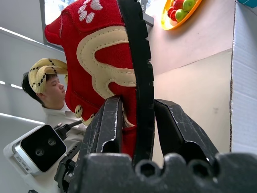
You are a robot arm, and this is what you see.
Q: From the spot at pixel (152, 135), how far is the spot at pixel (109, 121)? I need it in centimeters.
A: ~3.6 centimeters
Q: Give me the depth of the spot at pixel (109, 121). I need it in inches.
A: ~2.6 inches
